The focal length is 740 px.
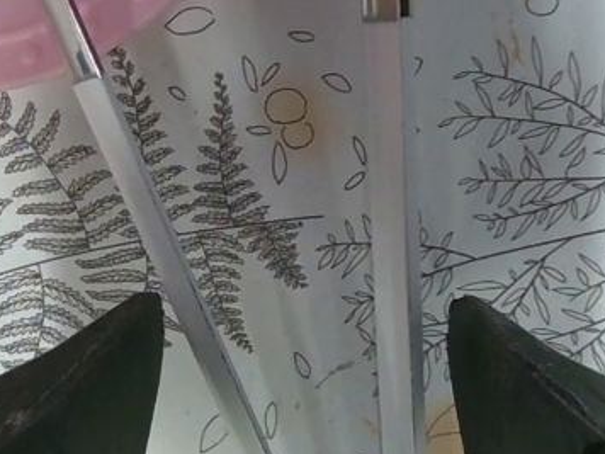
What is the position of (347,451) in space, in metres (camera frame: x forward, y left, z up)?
(0.168, -0.010, -0.051)

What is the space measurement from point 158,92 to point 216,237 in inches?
1.32

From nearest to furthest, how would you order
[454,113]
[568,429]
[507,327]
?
[568,429] → [507,327] → [454,113]

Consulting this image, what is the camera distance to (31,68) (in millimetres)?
140

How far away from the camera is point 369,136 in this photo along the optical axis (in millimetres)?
155

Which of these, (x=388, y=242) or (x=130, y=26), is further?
(x=388, y=242)

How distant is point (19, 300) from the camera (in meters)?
0.169

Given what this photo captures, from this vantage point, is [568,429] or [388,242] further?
[388,242]

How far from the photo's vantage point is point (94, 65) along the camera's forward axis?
0.139 metres

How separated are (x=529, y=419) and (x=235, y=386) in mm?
87

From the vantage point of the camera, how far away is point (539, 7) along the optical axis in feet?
0.484

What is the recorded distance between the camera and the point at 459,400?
0.137m

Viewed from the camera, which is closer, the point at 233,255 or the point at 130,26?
the point at 130,26

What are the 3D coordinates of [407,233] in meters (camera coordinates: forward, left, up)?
(0.155, -0.022, -0.001)

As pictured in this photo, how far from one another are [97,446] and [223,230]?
66 millimetres

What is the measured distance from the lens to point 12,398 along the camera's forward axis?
0.091 meters

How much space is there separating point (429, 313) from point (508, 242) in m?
0.023

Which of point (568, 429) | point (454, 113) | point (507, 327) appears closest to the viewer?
point (568, 429)

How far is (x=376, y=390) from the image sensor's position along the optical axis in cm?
16.5

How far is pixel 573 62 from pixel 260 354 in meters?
0.091

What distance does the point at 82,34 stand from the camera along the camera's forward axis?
0.138 m

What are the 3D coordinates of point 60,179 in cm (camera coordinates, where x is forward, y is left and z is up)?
(16.3, 5.4, 1.1)

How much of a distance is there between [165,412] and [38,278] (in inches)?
1.67
